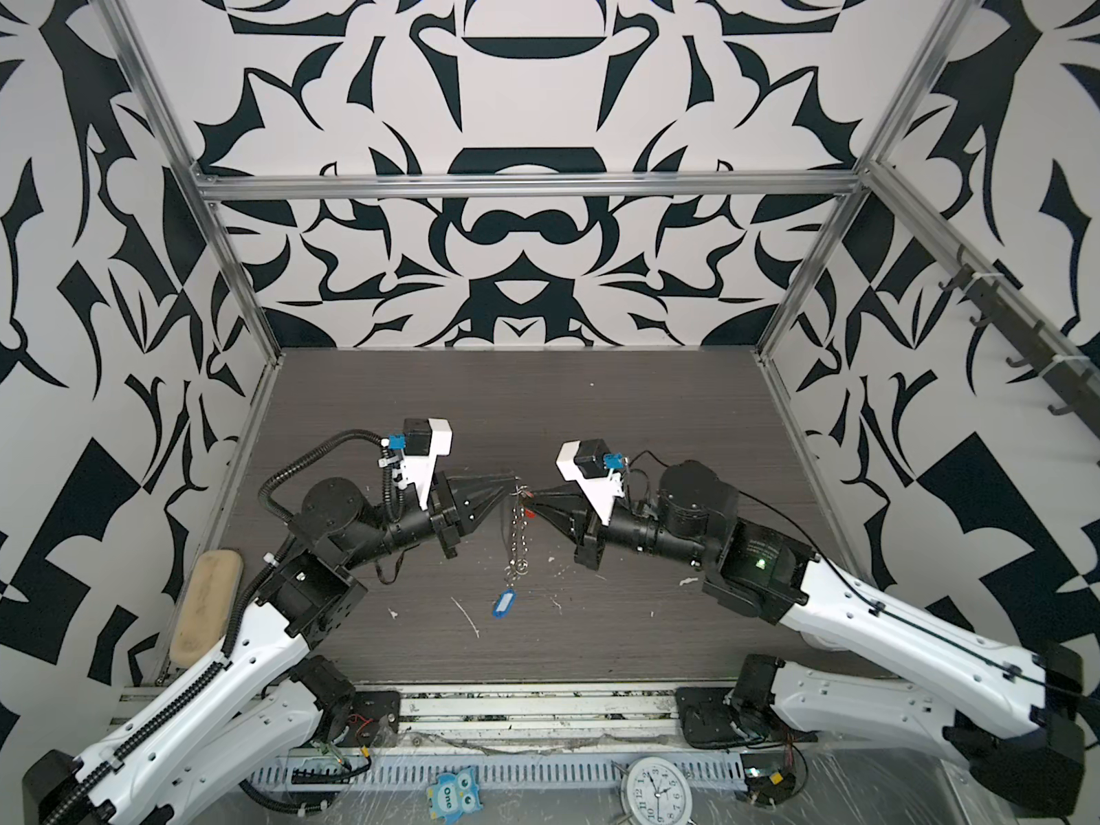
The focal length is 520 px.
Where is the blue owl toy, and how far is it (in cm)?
(452, 797), 67.6 cm
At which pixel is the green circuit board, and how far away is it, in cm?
(770, 776), 71.2 cm
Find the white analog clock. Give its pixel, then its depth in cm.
(655, 790), 66.7 cm
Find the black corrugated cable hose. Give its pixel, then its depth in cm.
(291, 467), 42.8 cm
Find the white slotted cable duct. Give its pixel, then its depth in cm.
(374, 773), 71.2 cm
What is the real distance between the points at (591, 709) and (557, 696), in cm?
5.2
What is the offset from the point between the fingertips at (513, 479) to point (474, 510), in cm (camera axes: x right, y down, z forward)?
-4.5, 3.5, -0.1
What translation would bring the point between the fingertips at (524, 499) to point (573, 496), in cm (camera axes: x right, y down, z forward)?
5.1, -1.2, -4.6
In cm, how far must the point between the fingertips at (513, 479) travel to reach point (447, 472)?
7.6
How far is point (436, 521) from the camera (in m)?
0.528
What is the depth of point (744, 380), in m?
1.218
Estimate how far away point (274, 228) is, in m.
1.044
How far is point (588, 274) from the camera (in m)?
1.123
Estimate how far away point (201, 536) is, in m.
0.986
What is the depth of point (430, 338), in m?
1.254
